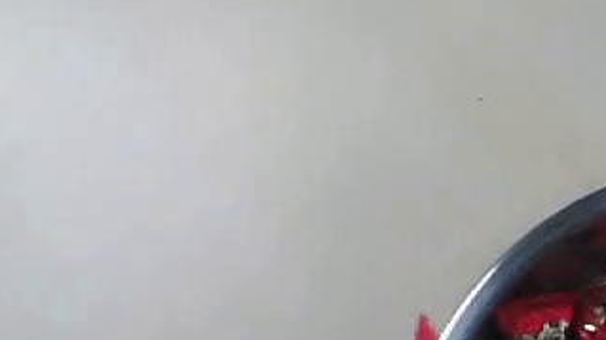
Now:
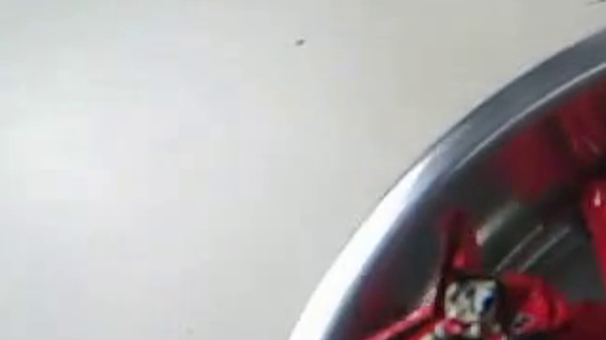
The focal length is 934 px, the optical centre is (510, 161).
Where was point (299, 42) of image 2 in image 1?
[467, 101]
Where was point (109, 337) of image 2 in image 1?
[296, 257]
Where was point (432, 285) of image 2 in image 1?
[544, 281]
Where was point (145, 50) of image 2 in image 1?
[360, 73]
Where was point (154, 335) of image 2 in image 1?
[329, 264]
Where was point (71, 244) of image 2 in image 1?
[281, 188]
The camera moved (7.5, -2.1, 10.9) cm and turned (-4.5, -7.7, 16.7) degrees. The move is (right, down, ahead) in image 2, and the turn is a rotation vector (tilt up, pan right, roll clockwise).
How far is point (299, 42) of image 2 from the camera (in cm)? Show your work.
Same point in image 1: (467, 101)
Lens distortion: small
Without the rotation = (467, 101) rotated by (4.5, 7.7, -16.7) degrees = (565, 24)
Shift in x = 565 − 299 = 266 px
Pixels from centre = 565 − 510 = 55 px
Depth = (focal length × move right − pixels from centre × move ahead) ÷ shift = (934 × 7.5 − 55 × 10.9) ÷ 266 = (7005 − 599.5) ÷ 266 = 6405.5 ÷ 266 = 24.1 cm
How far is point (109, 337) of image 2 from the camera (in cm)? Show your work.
Same point in image 1: (296, 257)
Lens distortion: small
Without the rotation = (296, 257) rotated by (4.5, 7.7, -16.7) degrees = (449, 221)
Shift in x = 449 − 109 = 340 px
Pixels from centre = 449 − 510 = -61 px
Depth = (focal length × move right − pixels from centre × move ahead) ÷ shift = (934 × 7.5 − (-61) × 10.9) ÷ 340 = (7005 − (-664.9)) ÷ 340 = 7669.9 ÷ 340 = 22.6 cm
